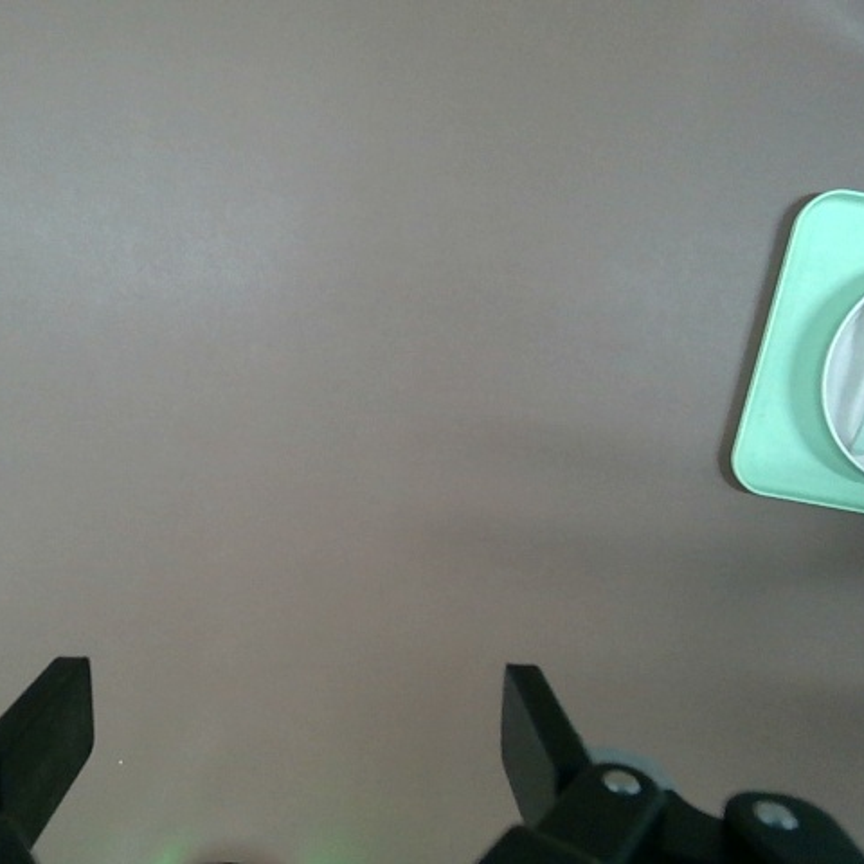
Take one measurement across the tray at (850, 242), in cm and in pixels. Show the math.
Real size ~ 26.6 cm
Edges: (822, 195), (822, 504)
Apparent size = 504 - 195 = 309 px
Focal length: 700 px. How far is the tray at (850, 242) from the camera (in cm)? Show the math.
Depth = focal length * real size / apparent size = 700 * 26.6 / 309 = 60.3 cm
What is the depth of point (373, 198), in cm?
58.1
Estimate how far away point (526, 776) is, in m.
0.131
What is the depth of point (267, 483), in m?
0.622
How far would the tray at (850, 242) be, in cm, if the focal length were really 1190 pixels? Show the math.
Depth = focal length * real size / apparent size = 1190 * 26.6 / 309 = 102.4 cm
